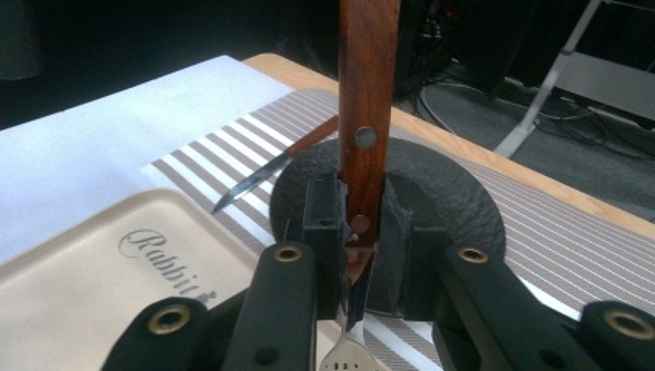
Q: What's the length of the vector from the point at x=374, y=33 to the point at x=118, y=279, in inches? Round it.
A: Around 11 in.
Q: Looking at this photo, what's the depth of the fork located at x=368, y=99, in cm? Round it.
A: Somewhere near 8 cm.
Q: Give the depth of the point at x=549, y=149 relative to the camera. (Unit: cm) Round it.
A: 151 cm or so.
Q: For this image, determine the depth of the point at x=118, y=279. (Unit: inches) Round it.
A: About 10 in.
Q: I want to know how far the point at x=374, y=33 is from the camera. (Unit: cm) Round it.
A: Roughly 7 cm.
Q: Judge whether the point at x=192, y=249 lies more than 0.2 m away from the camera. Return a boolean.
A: True
